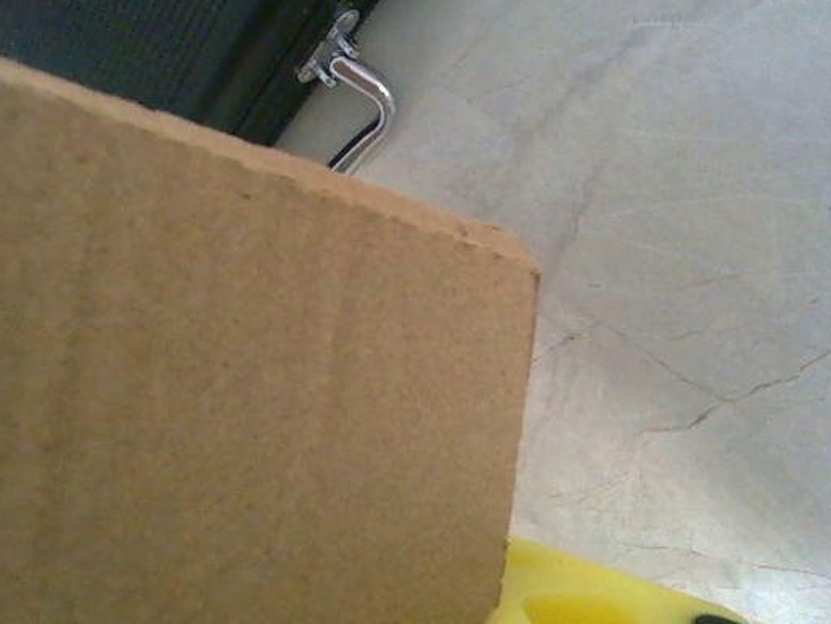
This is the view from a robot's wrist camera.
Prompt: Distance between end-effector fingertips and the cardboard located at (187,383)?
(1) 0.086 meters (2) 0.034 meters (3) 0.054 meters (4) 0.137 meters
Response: (3) 0.054 meters

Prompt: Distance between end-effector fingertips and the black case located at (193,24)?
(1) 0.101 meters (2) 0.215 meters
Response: (2) 0.215 meters

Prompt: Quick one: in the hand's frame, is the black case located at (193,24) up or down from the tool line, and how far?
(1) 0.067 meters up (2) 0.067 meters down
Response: (1) 0.067 meters up

